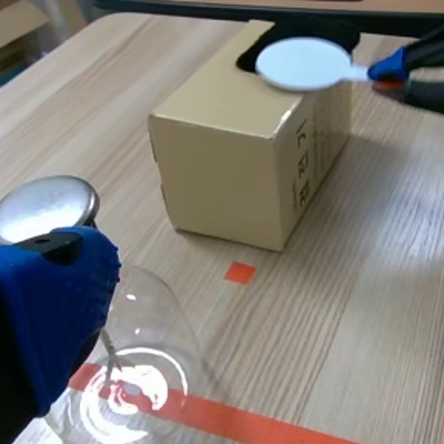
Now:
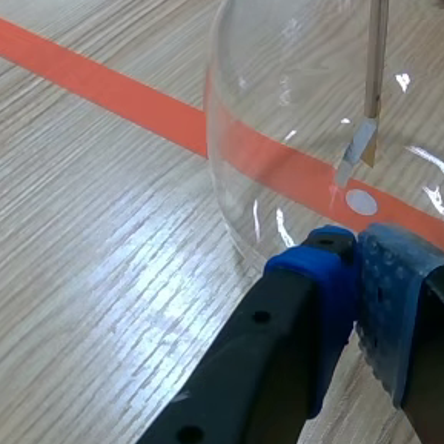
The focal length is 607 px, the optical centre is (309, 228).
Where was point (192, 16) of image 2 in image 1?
hidden
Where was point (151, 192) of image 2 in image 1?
hidden
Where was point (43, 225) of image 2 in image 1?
out of view
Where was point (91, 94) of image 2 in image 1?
out of view
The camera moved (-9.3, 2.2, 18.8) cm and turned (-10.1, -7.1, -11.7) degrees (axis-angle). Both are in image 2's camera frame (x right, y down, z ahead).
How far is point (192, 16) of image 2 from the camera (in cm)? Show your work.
In image 1: hidden, so can't triangulate
Depth ≈ 28.5 cm
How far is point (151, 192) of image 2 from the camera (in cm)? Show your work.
In image 1: hidden, so can't triangulate
Depth ≈ 21.7 cm
